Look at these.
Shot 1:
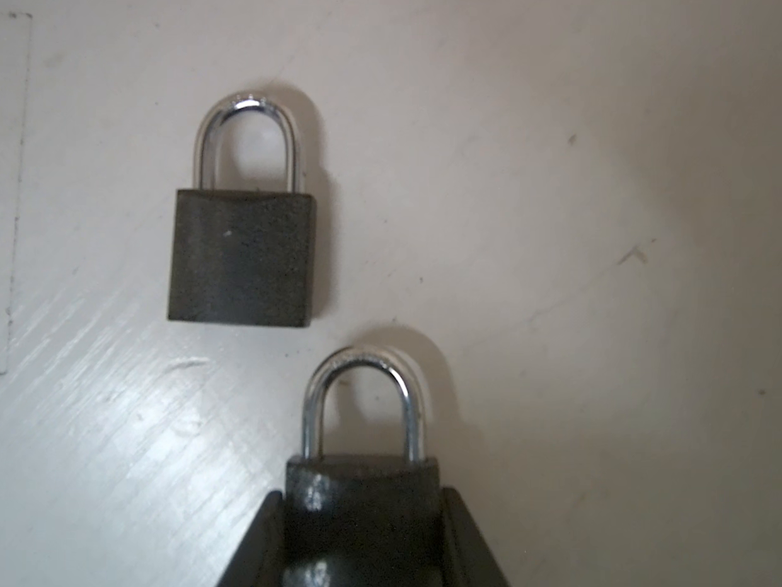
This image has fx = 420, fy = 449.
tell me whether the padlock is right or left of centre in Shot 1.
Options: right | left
left
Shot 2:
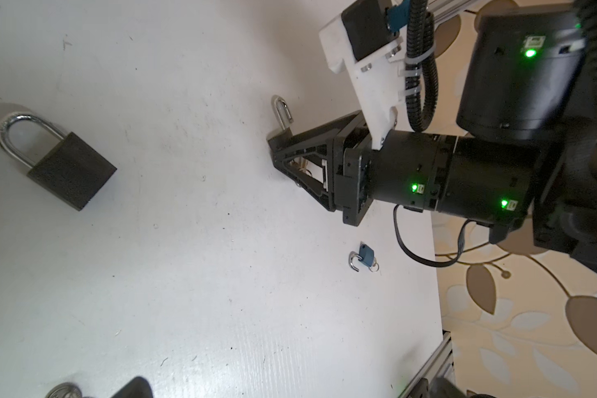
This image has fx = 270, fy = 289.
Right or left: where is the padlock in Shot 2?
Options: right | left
left
